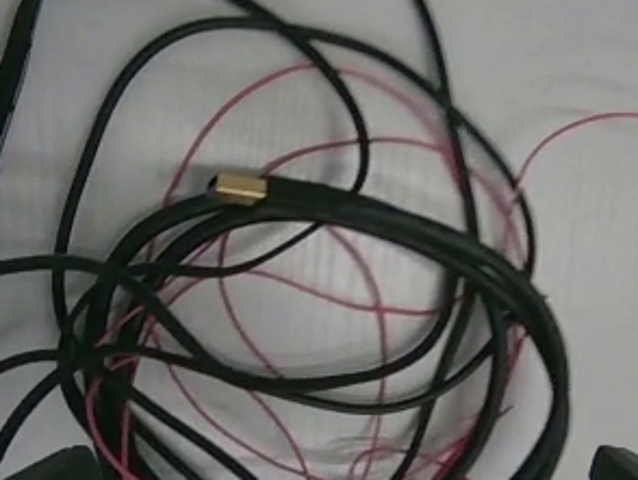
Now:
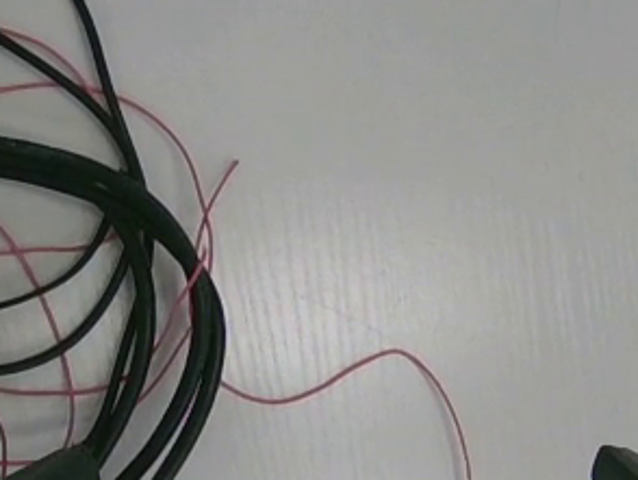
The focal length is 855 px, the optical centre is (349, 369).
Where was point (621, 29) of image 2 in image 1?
[597, 28]
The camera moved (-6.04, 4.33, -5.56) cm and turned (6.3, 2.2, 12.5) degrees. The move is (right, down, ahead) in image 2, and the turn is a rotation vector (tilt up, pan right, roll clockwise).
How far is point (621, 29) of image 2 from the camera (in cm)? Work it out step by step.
In image 1: (597, 28)
Lens distortion: small
Without the rotation = (597, 28) rotated by (-6.3, -2.2, -12.5) degrees = (487, 95)
Shift in x = 487 - 621 = -134 px
Pixels from centre = 487 - 349 = 138 px
Depth = (focal length * move right - pixels from centre * move ahead) / shift = (855 * (-6.04) - 138 * (-5.56)) / (-134) = (-5164.2 - (-767.28)) / (-134) = -4396.92 / (-134) = 32.8 cm
